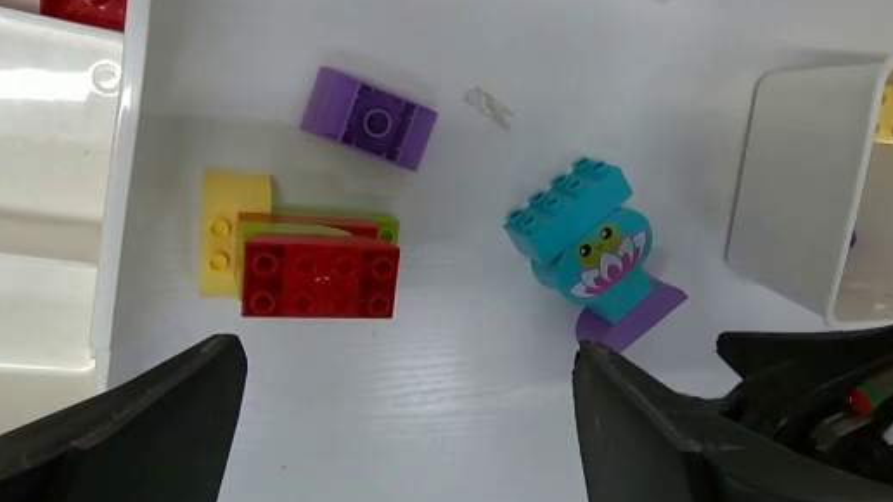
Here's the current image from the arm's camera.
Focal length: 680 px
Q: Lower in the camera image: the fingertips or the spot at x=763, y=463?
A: In the camera image, the spot at x=763, y=463 appears lower than the fingertips.
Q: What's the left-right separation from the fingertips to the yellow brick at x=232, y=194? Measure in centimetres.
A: About 8.6cm to the left.
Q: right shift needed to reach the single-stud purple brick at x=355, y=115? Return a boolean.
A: False
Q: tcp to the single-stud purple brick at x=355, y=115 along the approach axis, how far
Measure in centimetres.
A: Roughly 18.1cm ahead of the tips.
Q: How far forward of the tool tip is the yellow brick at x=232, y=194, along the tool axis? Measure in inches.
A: Around 5.9in forward.
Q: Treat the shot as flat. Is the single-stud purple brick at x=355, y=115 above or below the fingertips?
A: The single-stud purple brick at x=355, y=115 appears above the fingertips in the shot.
